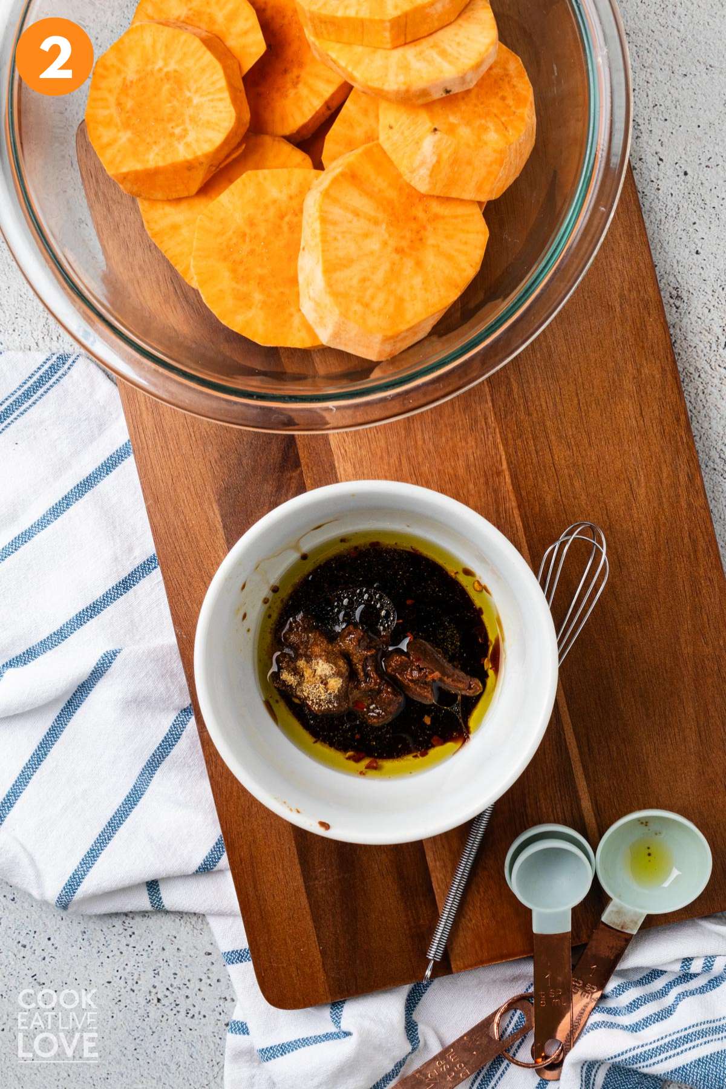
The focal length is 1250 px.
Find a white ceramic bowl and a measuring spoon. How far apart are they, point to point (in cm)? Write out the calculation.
White ceramic bowl: pixel (321, 781), depth ≈ 43.9 cm
Measuring spoon: pixel (634, 892), depth ≈ 46.6 cm
Gap across the image ≈ 12.5 cm
Depth gap = 46.6 - 43.9 = 2.7 cm
Total distance = sqrt(gap across the image^2 + depth gap^2) = sqrt(12.5^2 + 2.7^2) = 12.8 cm
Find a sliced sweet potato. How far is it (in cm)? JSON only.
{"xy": [381, 256], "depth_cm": 39.2}
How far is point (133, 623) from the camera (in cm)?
52.8
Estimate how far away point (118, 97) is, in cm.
39.2
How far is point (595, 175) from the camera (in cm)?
41.2
